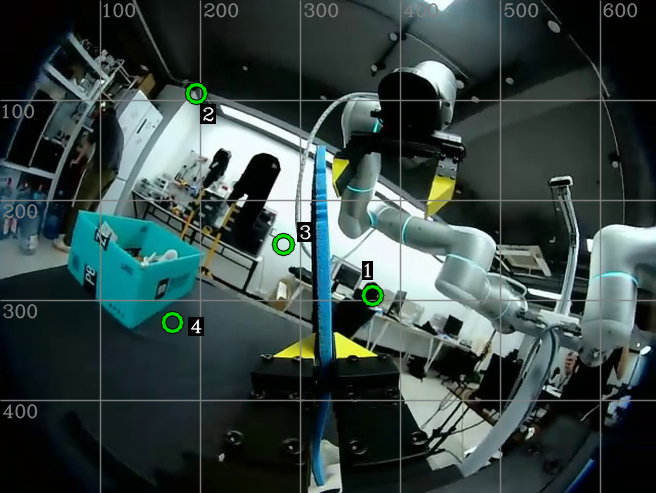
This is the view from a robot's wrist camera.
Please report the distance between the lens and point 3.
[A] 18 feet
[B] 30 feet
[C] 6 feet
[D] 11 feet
D

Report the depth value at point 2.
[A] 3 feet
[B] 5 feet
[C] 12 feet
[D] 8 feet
D

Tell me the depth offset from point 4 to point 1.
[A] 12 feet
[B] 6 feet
B

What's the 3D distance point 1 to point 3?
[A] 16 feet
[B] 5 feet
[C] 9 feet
B

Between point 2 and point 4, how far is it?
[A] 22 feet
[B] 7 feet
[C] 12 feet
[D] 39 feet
C

